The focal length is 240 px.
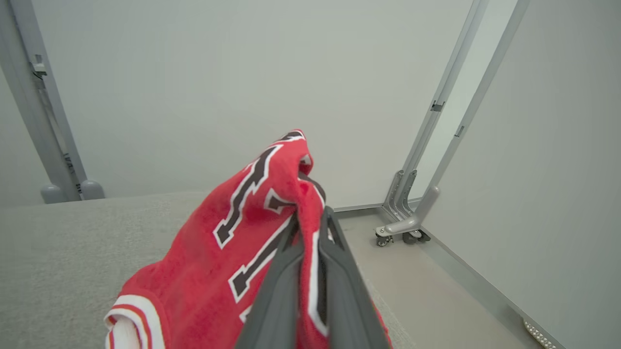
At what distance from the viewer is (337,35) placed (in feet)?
1.819

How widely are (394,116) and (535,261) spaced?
52.4 centimetres

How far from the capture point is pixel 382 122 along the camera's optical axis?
74.8 cm

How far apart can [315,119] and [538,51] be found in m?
0.553

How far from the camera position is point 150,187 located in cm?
59.1

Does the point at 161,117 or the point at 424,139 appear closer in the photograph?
the point at 161,117

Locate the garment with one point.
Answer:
(233, 242)

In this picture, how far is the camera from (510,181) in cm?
61.4

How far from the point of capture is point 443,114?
0.817m

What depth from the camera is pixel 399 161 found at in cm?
88.4

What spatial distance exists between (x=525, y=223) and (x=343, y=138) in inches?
20.36

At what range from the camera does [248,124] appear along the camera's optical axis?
0.592 metres

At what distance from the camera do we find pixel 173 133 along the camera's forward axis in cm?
54.1

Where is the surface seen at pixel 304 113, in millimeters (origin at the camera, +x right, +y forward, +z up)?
(-10, 633, 161)

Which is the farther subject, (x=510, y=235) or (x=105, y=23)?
(x=510, y=235)

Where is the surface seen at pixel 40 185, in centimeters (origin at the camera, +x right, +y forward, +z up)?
(-57.0, 48.7, -2.4)

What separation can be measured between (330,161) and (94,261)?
23.82 inches

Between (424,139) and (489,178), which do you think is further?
(424,139)
